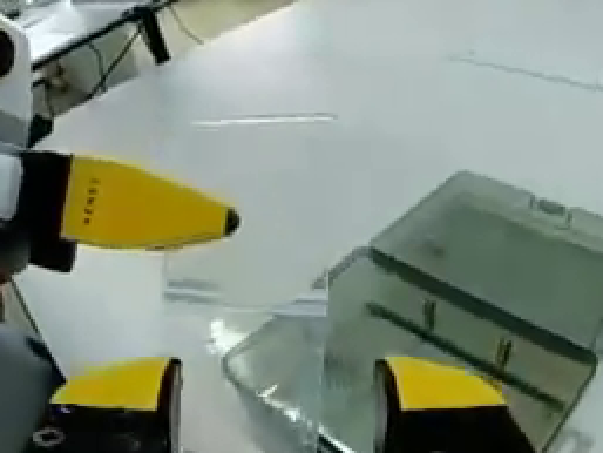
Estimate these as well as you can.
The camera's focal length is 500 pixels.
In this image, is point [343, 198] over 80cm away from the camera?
no
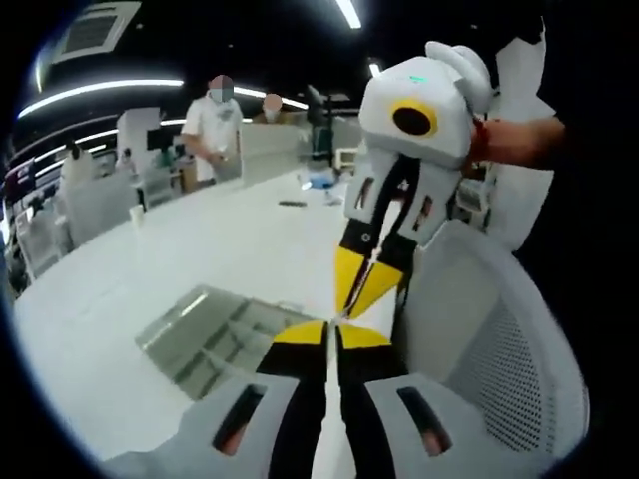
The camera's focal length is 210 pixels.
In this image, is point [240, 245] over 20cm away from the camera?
yes
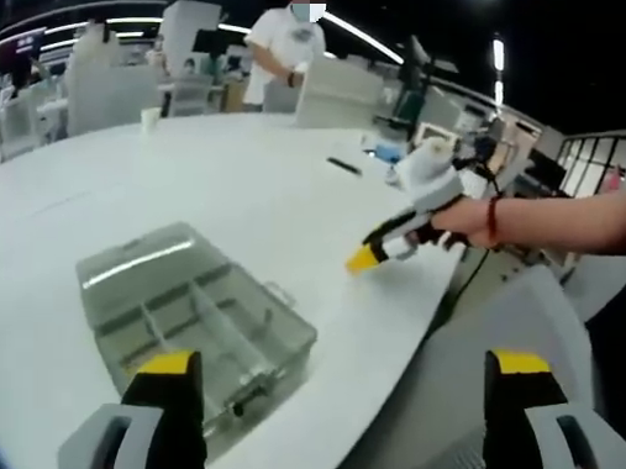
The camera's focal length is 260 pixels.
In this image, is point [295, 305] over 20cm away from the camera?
yes
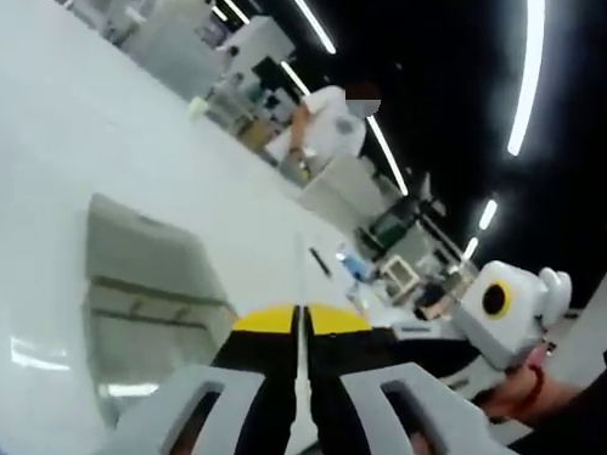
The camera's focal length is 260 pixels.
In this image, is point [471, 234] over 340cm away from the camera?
yes
